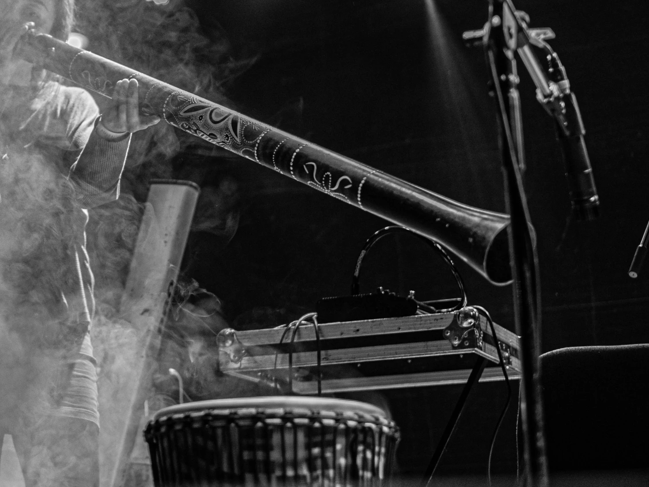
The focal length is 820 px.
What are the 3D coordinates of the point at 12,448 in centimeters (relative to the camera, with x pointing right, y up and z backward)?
(-124, -82, -321)

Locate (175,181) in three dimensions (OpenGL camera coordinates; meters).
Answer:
(-0.73, 0.30, -3.97)

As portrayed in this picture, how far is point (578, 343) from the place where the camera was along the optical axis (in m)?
4.42

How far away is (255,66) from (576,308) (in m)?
2.46

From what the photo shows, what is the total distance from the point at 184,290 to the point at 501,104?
397 cm

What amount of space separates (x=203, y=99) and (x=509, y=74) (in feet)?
2.14

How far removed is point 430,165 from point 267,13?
4.83ft

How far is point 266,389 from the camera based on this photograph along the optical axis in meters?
3.57

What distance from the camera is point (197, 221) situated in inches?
212

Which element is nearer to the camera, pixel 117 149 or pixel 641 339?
pixel 117 149

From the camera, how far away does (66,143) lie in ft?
6.69

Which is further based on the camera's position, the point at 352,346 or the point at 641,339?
the point at 641,339

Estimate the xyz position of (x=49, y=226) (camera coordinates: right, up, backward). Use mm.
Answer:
(-679, 42, -1999)

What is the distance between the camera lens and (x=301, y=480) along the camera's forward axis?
3.87ft

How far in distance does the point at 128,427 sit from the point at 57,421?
1.46m

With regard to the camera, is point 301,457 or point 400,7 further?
point 400,7

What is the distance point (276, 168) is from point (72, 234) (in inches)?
30.2

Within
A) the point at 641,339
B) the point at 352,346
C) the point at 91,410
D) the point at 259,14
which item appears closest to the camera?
the point at 91,410

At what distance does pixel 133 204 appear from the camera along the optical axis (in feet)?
14.1

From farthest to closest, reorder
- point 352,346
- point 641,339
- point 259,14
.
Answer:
point 259,14
point 641,339
point 352,346

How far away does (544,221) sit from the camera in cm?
468

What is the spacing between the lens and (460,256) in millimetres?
1193

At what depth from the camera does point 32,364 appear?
6.08 feet
